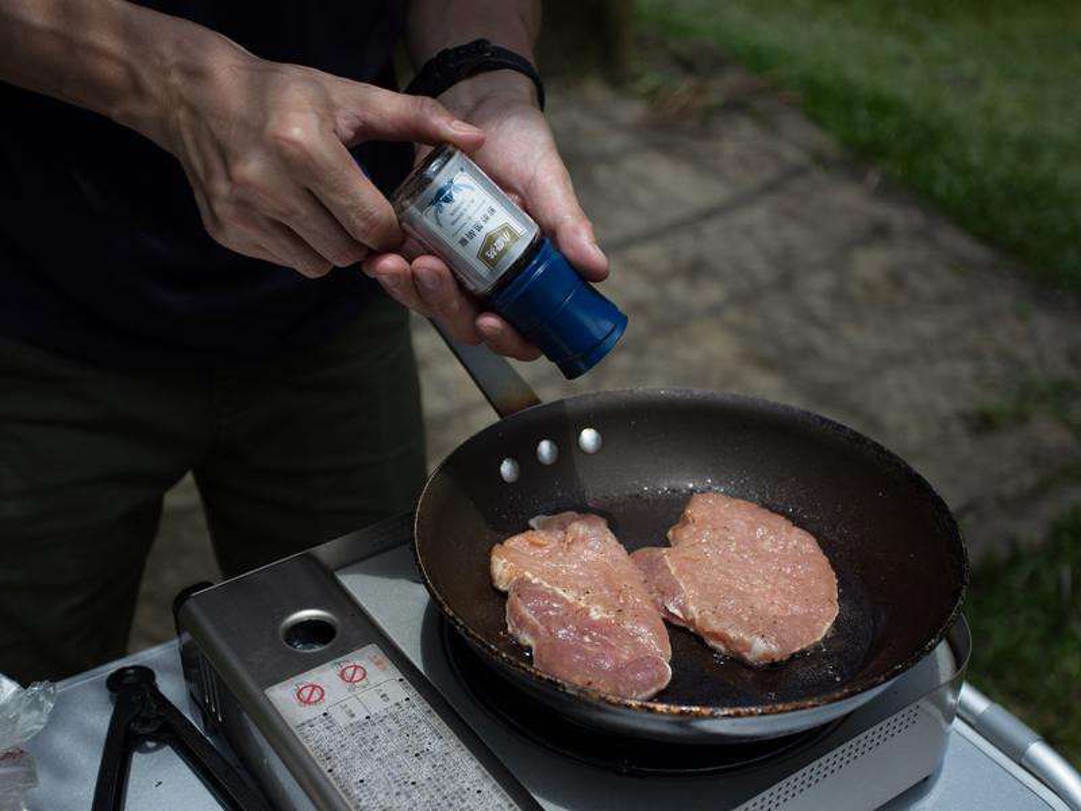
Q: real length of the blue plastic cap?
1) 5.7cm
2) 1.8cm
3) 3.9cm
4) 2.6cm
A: 1)
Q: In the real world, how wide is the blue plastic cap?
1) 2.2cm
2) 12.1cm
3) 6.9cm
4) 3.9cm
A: 4)
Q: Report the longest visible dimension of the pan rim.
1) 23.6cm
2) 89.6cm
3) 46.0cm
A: 1)
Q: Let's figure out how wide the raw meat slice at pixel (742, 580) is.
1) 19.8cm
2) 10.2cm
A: 2)
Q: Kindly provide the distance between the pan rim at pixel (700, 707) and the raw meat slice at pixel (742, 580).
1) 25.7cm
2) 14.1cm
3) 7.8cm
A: 2)
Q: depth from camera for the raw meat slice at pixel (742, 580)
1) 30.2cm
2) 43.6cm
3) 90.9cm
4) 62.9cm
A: 3)
